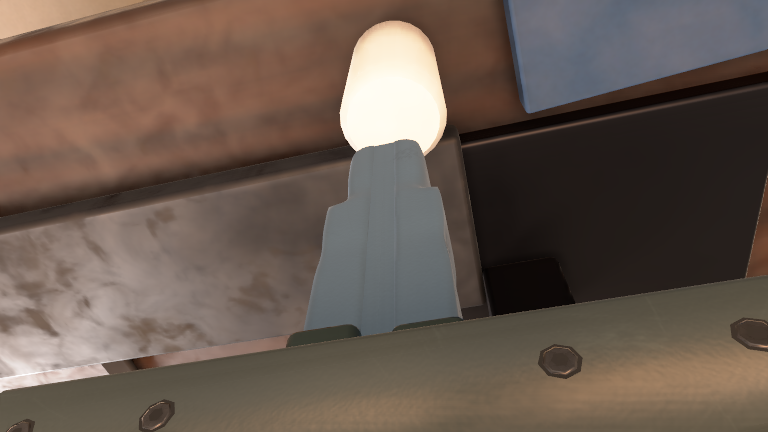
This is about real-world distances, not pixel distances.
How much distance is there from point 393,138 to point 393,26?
8.9cm

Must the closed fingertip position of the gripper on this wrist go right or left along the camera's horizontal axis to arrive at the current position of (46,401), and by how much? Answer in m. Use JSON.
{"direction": "left", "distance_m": 0.050}

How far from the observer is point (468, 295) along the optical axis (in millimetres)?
418

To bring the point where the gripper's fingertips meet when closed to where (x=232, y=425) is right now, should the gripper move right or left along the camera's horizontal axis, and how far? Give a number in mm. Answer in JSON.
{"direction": "left", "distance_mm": 21}

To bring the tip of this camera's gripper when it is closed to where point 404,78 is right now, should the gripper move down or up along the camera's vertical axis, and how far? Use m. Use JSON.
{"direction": "up", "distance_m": 0.054}

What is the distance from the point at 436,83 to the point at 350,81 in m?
0.044

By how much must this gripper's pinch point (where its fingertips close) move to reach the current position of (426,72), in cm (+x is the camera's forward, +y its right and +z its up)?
(10.5, 1.9, 6.0)

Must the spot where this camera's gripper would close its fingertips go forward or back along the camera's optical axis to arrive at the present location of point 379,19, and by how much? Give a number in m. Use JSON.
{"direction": "forward", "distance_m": 0.172}

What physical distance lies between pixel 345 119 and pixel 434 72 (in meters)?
0.055

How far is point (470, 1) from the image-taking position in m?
0.317

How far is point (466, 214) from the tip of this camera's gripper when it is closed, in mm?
229

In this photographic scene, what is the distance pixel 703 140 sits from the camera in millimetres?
345

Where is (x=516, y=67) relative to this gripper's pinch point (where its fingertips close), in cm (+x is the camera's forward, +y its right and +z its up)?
(17.4, 8.3, 8.2)

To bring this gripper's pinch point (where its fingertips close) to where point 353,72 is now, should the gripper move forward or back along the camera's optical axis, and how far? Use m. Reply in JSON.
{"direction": "forward", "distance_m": 0.120}

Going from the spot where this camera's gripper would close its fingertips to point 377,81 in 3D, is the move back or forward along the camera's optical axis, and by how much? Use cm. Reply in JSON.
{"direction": "forward", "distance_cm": 9.7}

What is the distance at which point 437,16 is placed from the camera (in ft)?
1.057

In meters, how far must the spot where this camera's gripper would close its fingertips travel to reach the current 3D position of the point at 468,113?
0.222

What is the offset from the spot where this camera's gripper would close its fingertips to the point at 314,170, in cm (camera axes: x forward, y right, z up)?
(20.3, -5.1, 1.9)

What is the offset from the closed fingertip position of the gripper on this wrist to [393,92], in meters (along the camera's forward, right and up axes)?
(0.100, 0.002, 0.048)

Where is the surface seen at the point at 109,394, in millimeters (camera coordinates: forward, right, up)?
(70, -38, -25)
